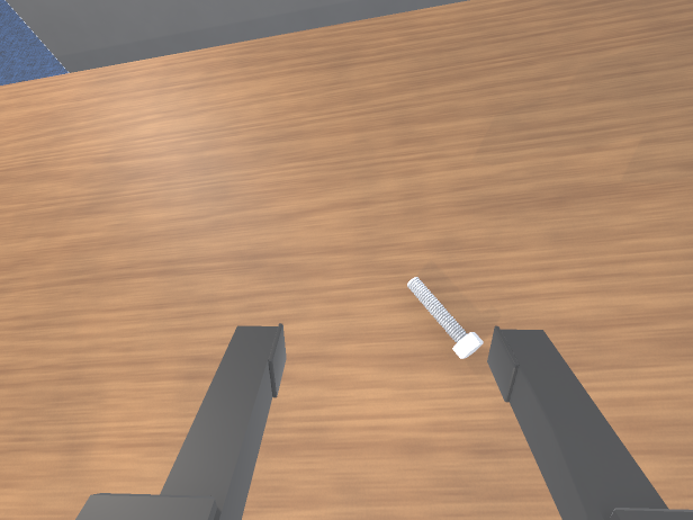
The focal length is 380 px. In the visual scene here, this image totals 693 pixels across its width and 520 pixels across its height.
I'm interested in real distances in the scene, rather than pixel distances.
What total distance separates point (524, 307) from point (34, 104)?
18.19 inches

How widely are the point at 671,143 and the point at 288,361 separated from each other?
0.262 meters

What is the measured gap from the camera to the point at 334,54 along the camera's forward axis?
328 millimetres

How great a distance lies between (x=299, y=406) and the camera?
0.194 metres

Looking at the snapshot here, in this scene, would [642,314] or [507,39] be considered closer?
[642,314]

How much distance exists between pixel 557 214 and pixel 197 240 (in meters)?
0.226

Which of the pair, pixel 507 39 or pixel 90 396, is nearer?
pixel 90 396

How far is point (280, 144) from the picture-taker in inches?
11.28

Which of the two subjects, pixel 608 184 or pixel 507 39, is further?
pixel 507 39

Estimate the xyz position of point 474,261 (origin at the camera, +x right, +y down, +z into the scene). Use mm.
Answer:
(73, 1, 217)

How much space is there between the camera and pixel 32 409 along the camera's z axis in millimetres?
216

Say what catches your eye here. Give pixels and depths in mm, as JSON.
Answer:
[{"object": "bolt", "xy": [446, 320], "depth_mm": 195}]

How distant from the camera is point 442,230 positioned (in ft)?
0.754

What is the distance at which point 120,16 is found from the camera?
0.549 meters

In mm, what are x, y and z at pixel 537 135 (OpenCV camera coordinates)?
(126, -82, 253)

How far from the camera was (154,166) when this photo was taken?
0.297 m

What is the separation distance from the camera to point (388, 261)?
0.226m

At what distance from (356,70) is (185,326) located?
0.238m
